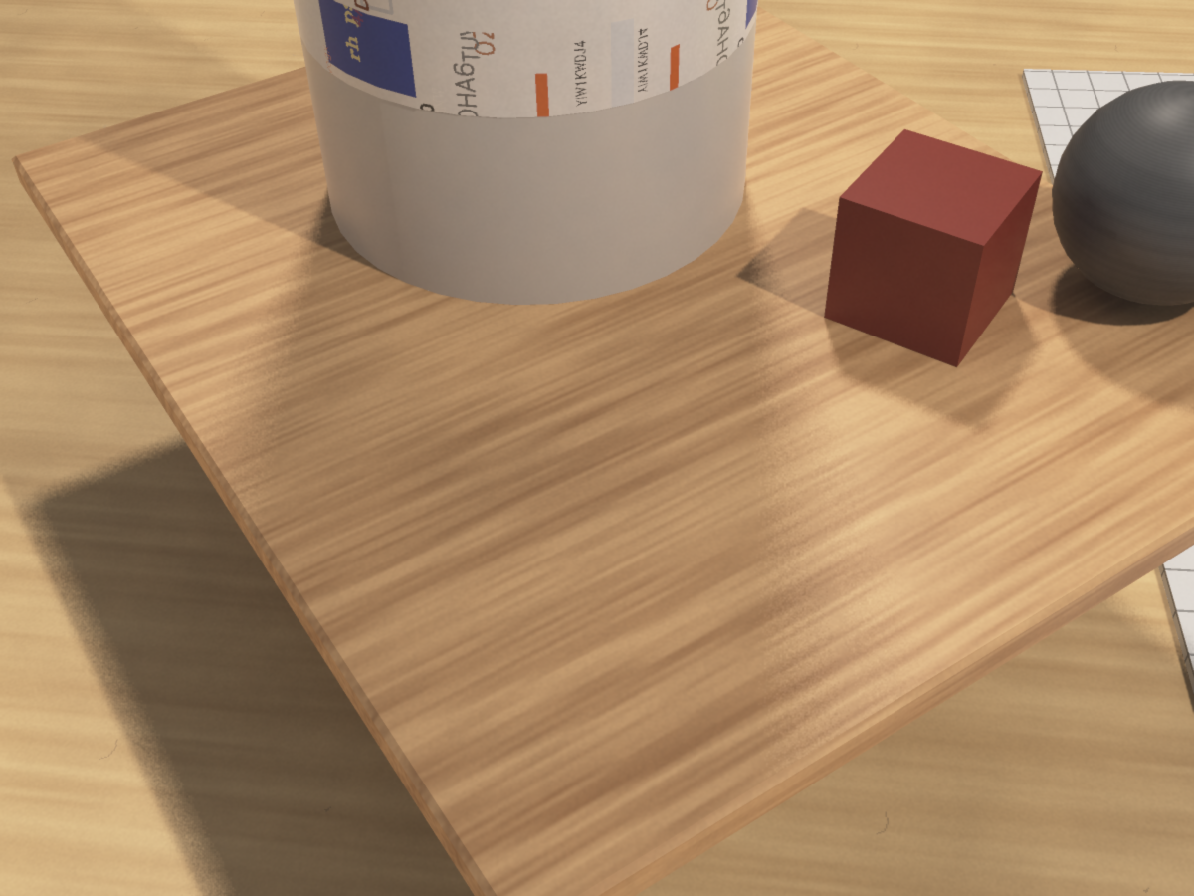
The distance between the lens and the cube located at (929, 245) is 23.1 cm.
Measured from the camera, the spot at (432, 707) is 19.2 cm away.
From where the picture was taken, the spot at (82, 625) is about 29.4 cm away.
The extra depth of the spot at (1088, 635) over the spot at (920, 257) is 5.5 cm.
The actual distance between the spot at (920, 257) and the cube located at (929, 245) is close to 0.3 cm.
